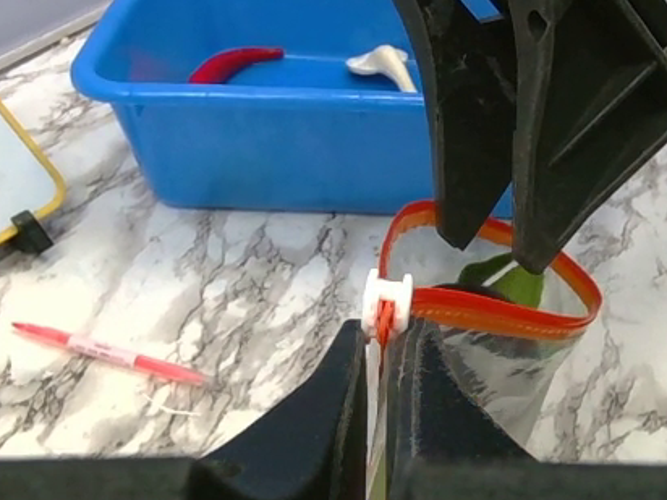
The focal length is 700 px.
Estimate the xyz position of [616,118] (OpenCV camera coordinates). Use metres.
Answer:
(0.095, -0.044, 0.226)

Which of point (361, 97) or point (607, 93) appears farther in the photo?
point (361, 97)

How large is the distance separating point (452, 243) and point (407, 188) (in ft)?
0.87

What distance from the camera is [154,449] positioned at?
16.66 inches

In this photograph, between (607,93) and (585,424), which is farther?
(585,424)

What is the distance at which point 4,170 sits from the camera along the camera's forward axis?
20.76 inches

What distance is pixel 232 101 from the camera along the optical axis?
0.47 m

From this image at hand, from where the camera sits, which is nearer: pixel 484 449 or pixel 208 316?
pixel 484 449

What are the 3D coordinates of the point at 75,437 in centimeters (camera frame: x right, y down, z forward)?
(-14.9, 11.0, 43.0)

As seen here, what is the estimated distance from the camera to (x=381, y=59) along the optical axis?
2.262ft

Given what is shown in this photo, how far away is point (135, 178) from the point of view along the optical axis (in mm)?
608

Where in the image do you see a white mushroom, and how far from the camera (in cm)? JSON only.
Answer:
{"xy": [381, 62], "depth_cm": 68.9}

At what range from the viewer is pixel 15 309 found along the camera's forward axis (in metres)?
0.50

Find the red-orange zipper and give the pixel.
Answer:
(509,313)

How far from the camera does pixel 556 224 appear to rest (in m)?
0.23

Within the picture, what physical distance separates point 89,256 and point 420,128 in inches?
10.21

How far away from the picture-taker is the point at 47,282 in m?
0.52

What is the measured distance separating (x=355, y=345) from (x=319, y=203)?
43.7 centimetres

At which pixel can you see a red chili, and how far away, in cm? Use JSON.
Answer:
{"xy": [235, 62], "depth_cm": 71.2}

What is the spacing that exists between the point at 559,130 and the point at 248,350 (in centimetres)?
30.2
